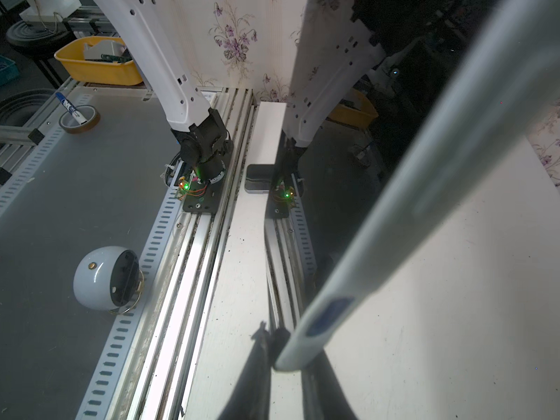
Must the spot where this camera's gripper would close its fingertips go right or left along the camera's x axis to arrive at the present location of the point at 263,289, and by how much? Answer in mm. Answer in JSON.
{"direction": "left", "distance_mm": 30}

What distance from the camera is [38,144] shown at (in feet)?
1.99

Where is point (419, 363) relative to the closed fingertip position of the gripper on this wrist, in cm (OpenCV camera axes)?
(21.1, 16.8, 26.0)

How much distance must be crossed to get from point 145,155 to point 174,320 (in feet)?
1.26

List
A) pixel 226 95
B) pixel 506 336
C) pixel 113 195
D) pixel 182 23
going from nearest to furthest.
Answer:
pixel 506 336 → pixel 113 195 → pixel 182 23 → pixel 226 95

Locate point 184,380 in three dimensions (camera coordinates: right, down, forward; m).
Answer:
(-0.142, 0.237, 0.355)

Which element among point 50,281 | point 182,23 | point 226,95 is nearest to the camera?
point 50,281

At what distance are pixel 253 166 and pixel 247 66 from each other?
309 millimetres

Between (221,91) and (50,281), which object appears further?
(221,91)

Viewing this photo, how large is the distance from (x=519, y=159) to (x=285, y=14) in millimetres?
651

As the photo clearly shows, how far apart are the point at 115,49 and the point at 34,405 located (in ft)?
2.66

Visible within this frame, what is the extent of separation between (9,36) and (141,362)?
167.1 cm

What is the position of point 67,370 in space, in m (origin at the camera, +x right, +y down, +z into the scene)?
(-0.318, 0.224, 0.362)

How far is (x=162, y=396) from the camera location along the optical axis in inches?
13.55

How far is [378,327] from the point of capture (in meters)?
0.38

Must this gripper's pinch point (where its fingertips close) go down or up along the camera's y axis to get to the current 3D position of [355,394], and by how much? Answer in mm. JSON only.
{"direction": "down", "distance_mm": 198}

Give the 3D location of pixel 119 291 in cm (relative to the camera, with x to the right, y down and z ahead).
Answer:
(-23.9, 11.4, 35.8)

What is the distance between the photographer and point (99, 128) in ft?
2.06

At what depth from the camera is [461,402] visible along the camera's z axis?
0.33 m

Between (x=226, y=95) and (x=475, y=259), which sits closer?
(x=475, y=259)

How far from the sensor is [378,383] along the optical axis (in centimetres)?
34.5

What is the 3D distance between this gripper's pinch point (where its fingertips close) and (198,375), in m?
0.34

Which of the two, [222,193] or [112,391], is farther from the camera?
[222,193]

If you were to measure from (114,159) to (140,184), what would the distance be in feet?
0.36

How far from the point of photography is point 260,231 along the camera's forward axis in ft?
1.55

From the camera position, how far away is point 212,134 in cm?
44.8

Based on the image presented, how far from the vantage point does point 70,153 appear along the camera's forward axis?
586 millimetres
